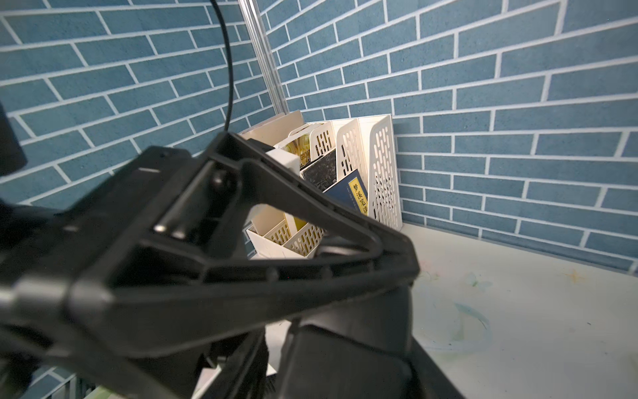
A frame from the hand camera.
camera to the point at (132, 66) distance pls
Answer:
The point at (132, 66) sits about 0.476 meters away.
In this picture, how far from the camera is the point at (492, 211)?
Answer:
About 0.490 meters.
At what distance from the camera does the point at (518, 330) appear?
Answer:
Somewhere near 0.351 meters.
Tell me how far into the scene the point at (111, 65) sits, measured from the camera.
Answer:
About 0.453 meters from the camera.
How far away does the point at (462, 330) sit from the point where this was shot?
Answer:
The point at (462, 330) sits about 0.371 meters away.
Find the distance between the point at (420, 106) and the camera.
Answer:
0.475 meters from the camera.
